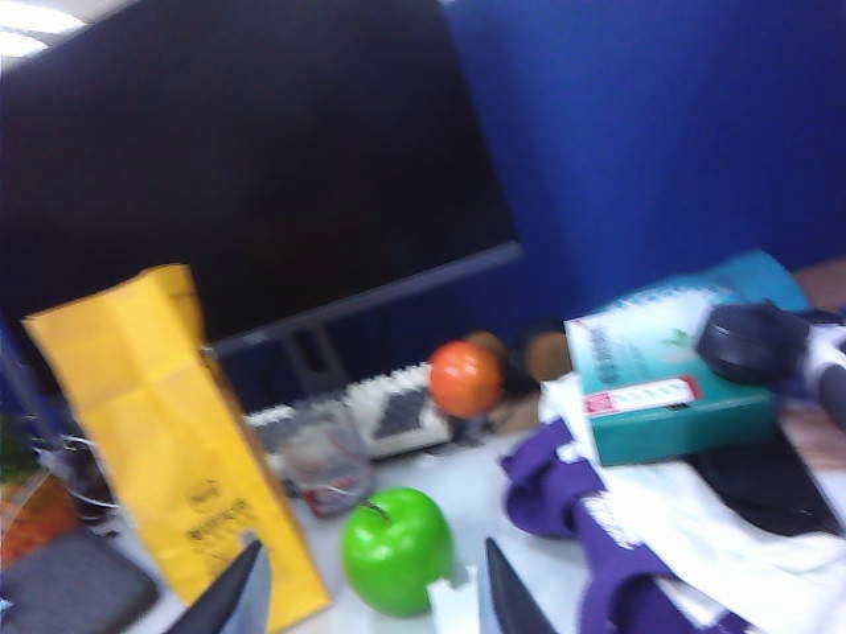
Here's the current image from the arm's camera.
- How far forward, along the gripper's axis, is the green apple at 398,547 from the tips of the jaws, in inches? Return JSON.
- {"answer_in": 7.8}
